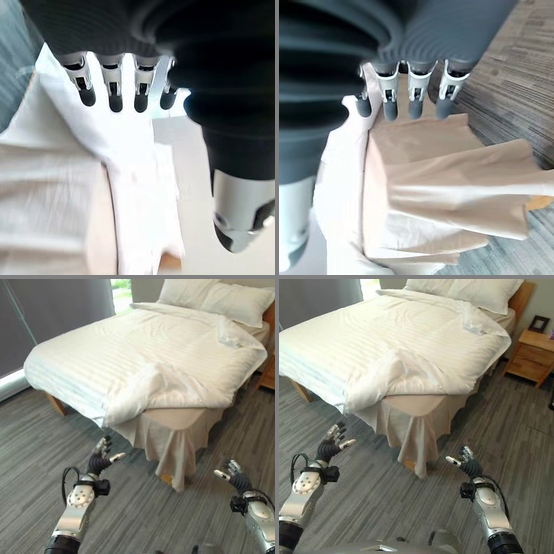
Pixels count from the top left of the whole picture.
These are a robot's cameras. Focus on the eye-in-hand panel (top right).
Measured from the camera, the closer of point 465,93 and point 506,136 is point 506,136.
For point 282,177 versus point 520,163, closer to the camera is point 282,177.
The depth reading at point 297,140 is 6 cm.
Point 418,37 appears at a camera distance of 7 cm.
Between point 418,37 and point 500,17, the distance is 3 cm.
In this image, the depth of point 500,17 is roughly 8 cm.
